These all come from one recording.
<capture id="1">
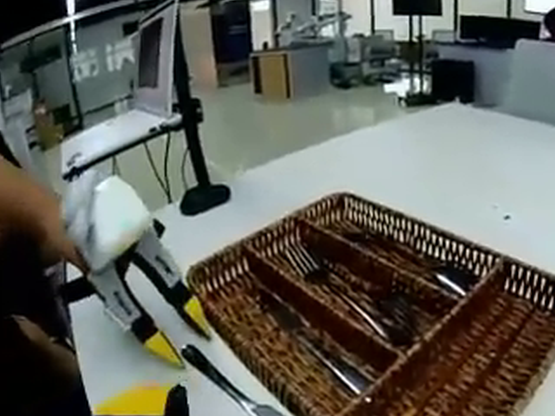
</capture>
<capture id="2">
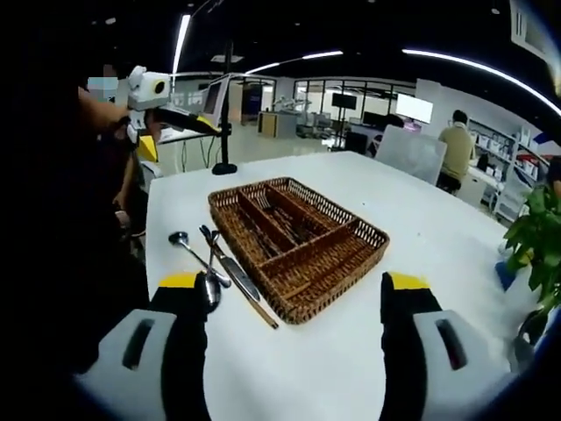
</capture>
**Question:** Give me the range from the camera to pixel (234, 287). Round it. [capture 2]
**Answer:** 0.27 metres

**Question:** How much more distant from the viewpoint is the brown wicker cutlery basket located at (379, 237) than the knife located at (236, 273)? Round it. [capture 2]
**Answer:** 0.06 metres

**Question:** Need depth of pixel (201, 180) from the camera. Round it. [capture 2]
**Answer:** 0.60 metres

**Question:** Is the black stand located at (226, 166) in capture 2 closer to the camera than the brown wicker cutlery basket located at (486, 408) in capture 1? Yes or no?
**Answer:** No

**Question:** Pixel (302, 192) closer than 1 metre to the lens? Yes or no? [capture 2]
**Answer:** Yes

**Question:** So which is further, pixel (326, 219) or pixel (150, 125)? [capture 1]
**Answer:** Pixel (150, 125)

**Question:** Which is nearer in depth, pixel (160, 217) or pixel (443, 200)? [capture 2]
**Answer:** Pixel (160, 217)

